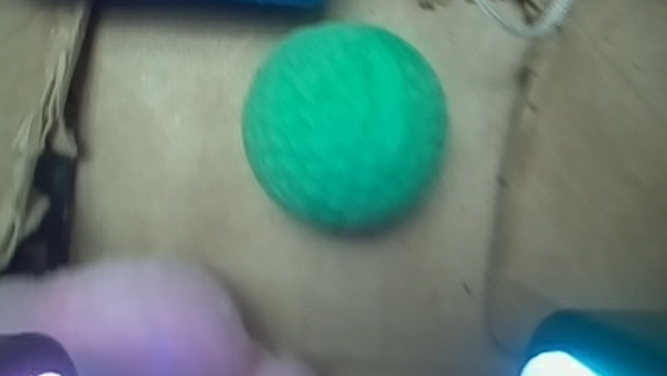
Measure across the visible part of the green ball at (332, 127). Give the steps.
Actual span ~ 4.1 cm
Endpoints: (241, 127), (447, 127)
Span in the image = 447 - 241 = 206 px
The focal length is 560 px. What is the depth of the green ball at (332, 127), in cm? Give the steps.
Distance from the camera = focal length * actual span / span in the image = 560 * 4.1 / 206 = 11.1 cm
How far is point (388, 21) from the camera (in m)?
0.14
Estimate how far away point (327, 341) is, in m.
0.13
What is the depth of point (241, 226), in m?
0.13
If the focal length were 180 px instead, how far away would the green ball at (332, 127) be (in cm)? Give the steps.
Distance from the camera = focal length * actual span / span in the image = 180 * 4.1 / 206 = 3.6 cm
